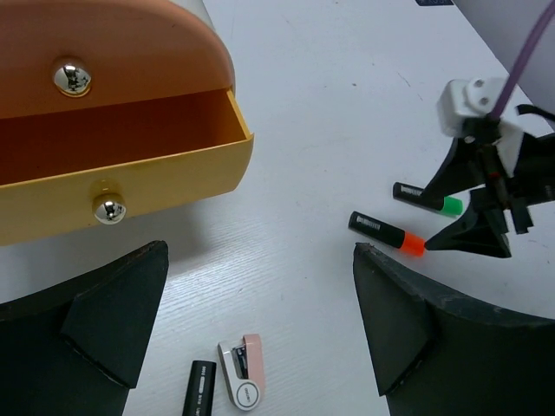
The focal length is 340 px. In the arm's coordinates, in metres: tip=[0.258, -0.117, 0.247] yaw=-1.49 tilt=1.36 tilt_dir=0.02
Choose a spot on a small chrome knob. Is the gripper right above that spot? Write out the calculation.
Small chrome knob: at (109, 209)
Going straight down, the gripper lands at: (204, 326)
Offset right in the picture ≈ -0.086 m
Offset up in the picture ≈ 0.055 m
Picture right, in the arm's axes = (cos(yaw), sin(yaw)) = (cos(-1.49), sin(-1.49)) = (0.081, -0.997)
Picture up, in the arm's axes = (-sin(yaw), cos(yaw)) = (0.997, 0.081)
Move = offset right × picture right + offset up × picture up = -0.086 × (0.081, -0.997) + 0.055 × (0.997, 0.081) = (0.048, 0.090) m
Target = tip + move = (0.258, -0.117) + (0.048, 0.090) = (0.306, -0.027) m
Length of the move = √(0.048² + 0.090²) = 0.102 m
Lined up (within 0.02 m)? 0.102 ≥ 0.02, so no
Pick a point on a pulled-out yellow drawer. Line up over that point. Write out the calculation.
Pulled-out yellow drawer: at (130, 186)
Going straight down, the gripper lands at: (204, 326)
Offset right in the picture ≈ -0.074 m
Offset up in the picture ≈ 0.072 m
Picture right, in the arm's axes = (cos(yaw), sin(yaw)) = (cos(-1.49), sin(-1.49)) = (0.081, -0.997)
Picture up, in the arm's axes = (-sin(yaw), cos(yaw)) = (0.997, 0.081)
Move = offset right × picture right + offset up × picture up = -0.074 × (0.081, -0.997) + 0.072 × (0.997, 0.081) = (0.066, 0.080) m
Target = tip + move = (0.258, -0.117) + (0.066, 0.080) = (0.324, -0.037) m
Length of the move = √(0.066² + 0.080²) = 0.104 m
Lined up before the move (within 0.02 m)? 0.104 ≥ 0.02, so no
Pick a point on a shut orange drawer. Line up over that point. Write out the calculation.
Shut orange drawer: at (104, 61)
Going straight down, the gripper lands at: (204, 326)
Offset right in the picture ≈ -0.091 m
Offset up in the picture ≈ 0.117 m
Picture right, in the arm's axes = (cos(yaw), sin(yaw)) = (cos(-1.49), sin(-1.49)) = (0.081, -0.997)
Picture up, in the arm's axes = (-sin(yaw), cos(yaw)) = (0.997, 0.081)
Move = offset right × picture right + offset up × picture up = -0.091 × (0.081, -0.997) + 0.117 × (0.997, 0.081) = (0.109, 0.100) m
Target = tip + move = (0.258, -0.117) + (0.109, 0.100) = (0.367, -0.017) m
Length of the move = √(0.109² + 0.100²) = 0.148 m
Lined up before the move (within 0.02 m)? 0.148 ≥ 0.02, so no
